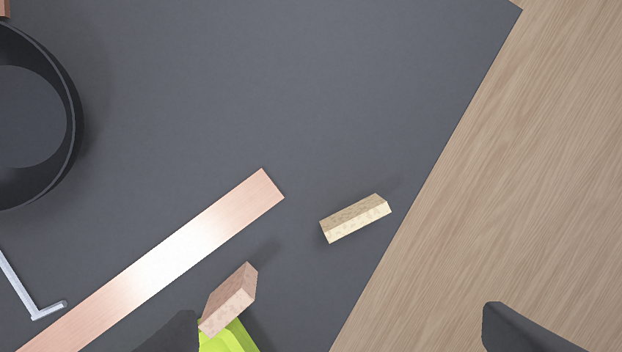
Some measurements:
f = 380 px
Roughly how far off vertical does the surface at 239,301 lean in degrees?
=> 90
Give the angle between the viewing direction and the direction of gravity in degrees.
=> 10
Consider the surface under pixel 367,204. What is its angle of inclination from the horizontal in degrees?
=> 90
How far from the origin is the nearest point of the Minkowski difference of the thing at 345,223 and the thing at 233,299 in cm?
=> 6.2
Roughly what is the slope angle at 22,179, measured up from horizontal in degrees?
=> 40
